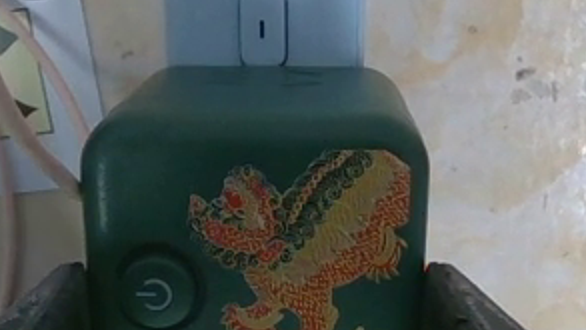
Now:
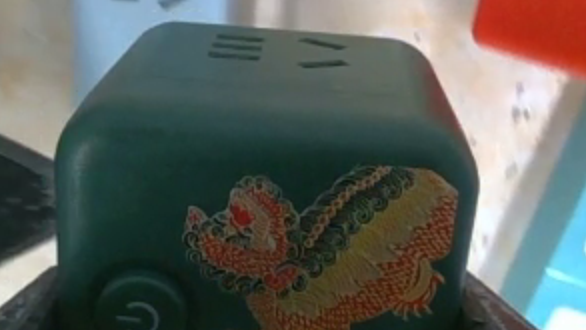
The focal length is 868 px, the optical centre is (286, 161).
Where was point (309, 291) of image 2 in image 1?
moved
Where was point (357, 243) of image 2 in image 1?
moved
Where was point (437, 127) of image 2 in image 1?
moved
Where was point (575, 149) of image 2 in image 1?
out of view
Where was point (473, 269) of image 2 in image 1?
out of view
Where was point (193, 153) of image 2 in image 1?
moved
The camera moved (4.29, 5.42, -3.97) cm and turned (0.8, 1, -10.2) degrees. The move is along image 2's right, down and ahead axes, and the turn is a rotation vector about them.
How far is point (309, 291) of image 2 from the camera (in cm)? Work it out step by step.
In image 1: it moved, so can't triangulate
Estimated depth ~ 11.5 cm
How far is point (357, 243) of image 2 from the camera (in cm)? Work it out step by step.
In image 1: it moved, so can't triangulate
Estimated depth ~ 11.2 cm
